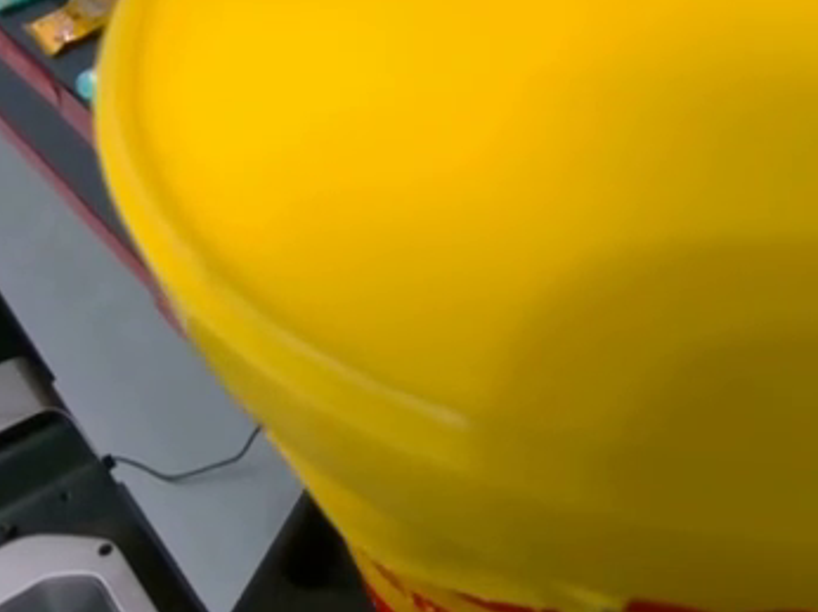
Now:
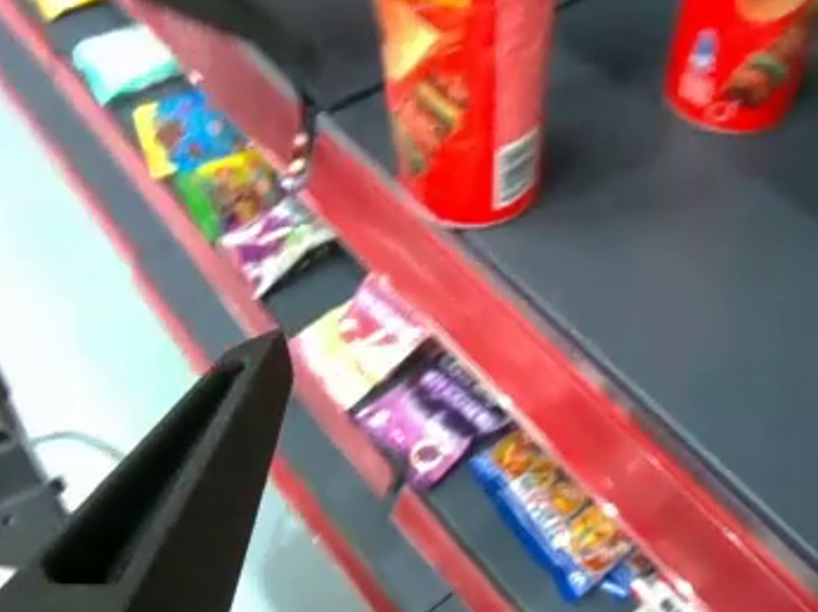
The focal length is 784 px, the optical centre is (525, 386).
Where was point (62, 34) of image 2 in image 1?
[65, 68]
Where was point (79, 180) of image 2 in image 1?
[94, 213]
